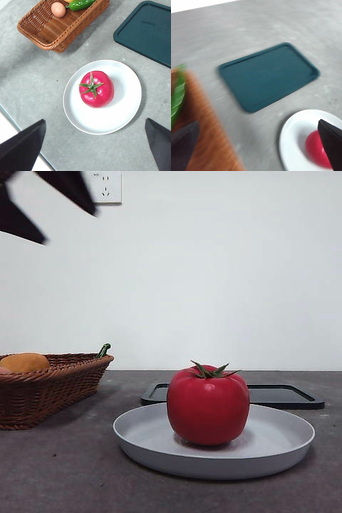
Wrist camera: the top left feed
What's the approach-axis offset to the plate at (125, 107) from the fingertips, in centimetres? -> 21.7 cm
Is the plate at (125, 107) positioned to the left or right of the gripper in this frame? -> right
